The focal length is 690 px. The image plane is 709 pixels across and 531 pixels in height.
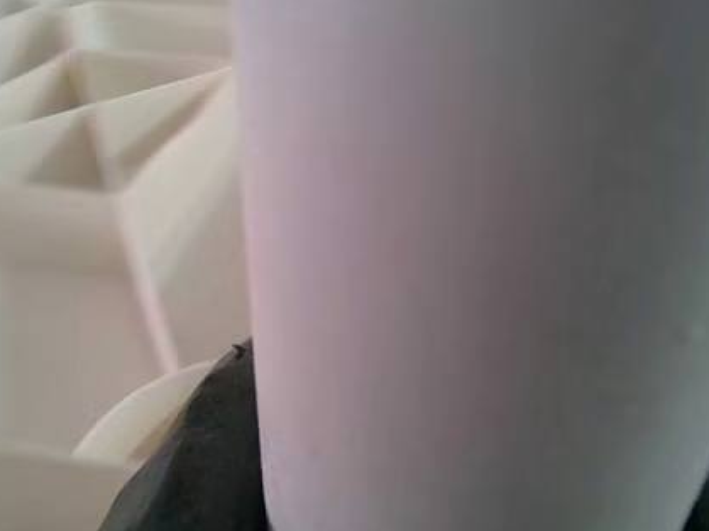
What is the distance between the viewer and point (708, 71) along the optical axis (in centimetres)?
4.1

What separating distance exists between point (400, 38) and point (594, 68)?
1.2cm

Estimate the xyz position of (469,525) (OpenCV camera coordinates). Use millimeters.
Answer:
(9, 19, 50)

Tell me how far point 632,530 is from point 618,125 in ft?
0.103

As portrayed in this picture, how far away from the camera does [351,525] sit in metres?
0.052

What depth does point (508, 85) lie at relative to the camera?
42 mm

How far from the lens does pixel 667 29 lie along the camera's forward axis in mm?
40

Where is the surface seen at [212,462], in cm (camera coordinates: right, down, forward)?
(-1.3, 1.8, 6.1)

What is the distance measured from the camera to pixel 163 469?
2.40 inches

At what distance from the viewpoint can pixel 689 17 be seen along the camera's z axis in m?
0.040

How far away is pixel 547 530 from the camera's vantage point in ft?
0.164

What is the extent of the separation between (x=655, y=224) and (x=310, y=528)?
3.5 cm

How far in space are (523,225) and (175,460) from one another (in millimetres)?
38

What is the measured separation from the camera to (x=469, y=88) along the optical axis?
0.043 meters

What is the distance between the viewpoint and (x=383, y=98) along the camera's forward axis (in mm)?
45

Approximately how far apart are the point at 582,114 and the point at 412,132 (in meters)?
0.011

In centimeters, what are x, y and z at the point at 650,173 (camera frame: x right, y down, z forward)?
(1.9, -0.6, 4.4)
